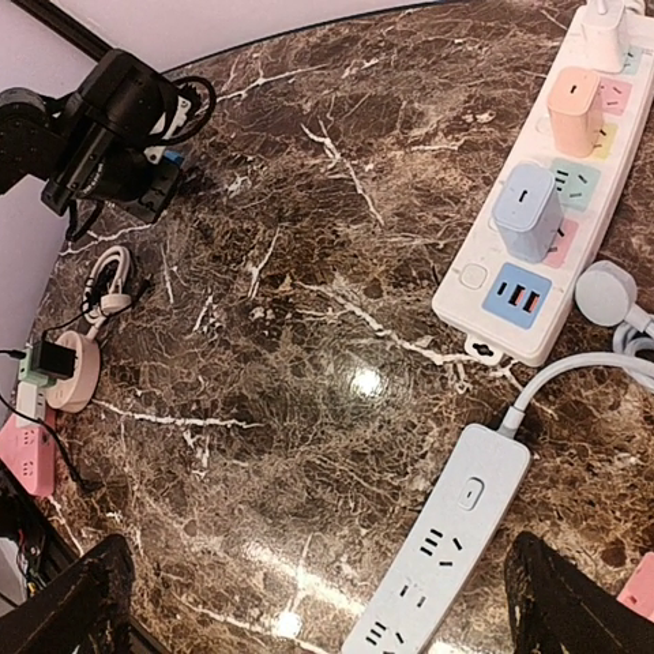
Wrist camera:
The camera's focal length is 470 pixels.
1. If the white power strip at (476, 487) were knocked directly away from the white plug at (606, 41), would it slide toward the left or right edge of the picture?
Left.
2. Suppose you stand behind the camera facing the same way. Which shoulder, right or left, is the white power strip closer to?
Right.
